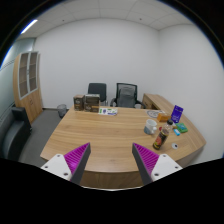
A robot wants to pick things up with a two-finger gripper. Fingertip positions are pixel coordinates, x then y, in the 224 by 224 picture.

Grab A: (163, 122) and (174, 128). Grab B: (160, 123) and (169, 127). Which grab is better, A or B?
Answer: A

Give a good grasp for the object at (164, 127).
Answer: [[164, 123], [173, 126]]

